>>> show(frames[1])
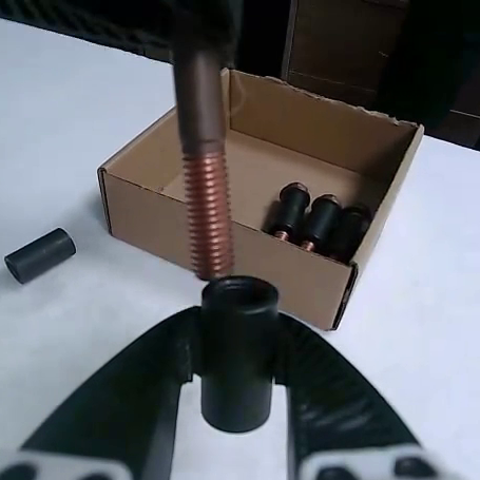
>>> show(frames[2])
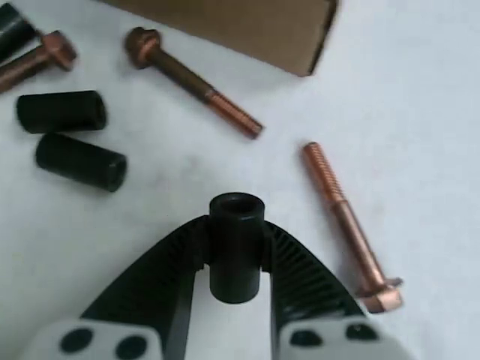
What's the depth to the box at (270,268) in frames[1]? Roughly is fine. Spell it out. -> twenty-five centimetres
